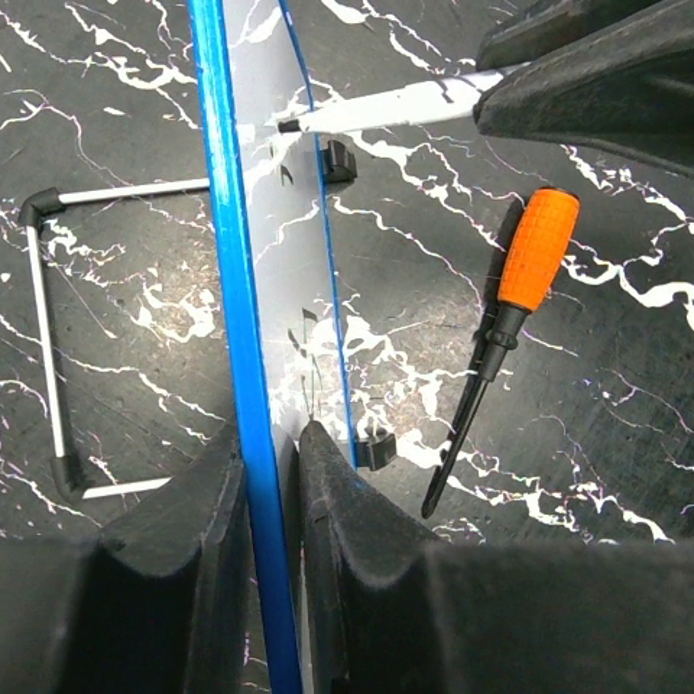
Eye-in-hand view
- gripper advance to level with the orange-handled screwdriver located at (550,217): 173 mm
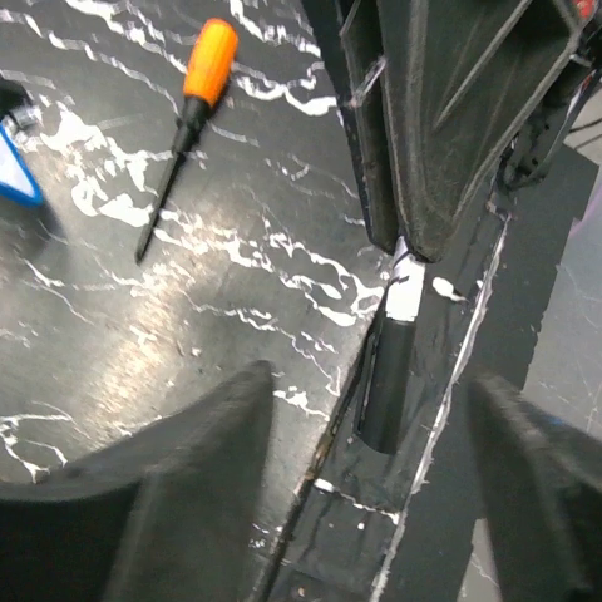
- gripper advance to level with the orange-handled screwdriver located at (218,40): 307 mm
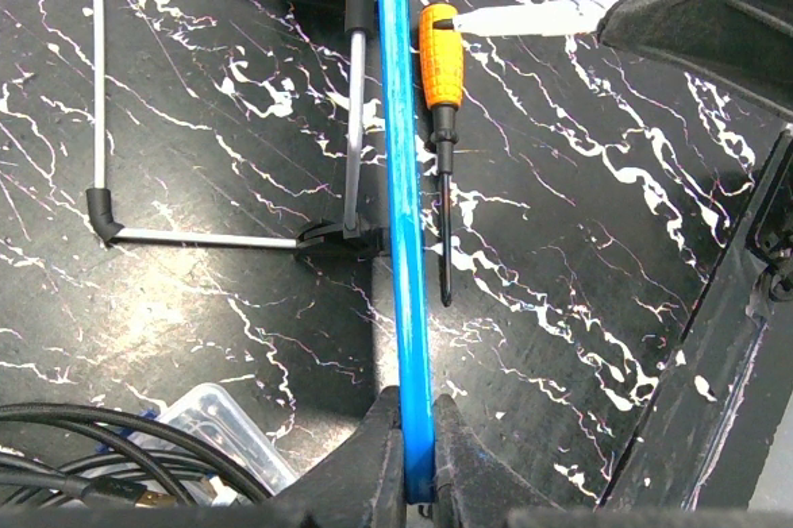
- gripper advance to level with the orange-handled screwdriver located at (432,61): 268 mm
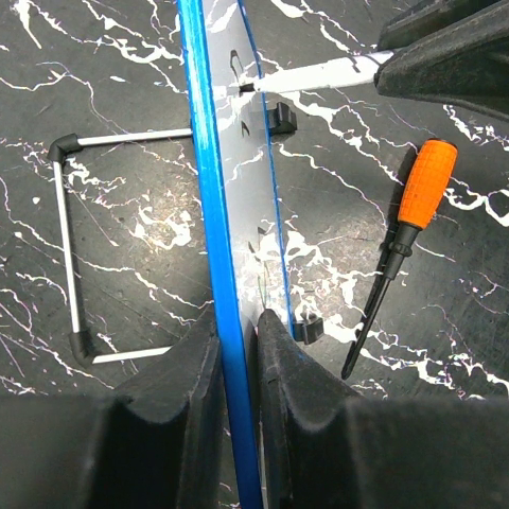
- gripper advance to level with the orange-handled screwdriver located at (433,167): 172 mm
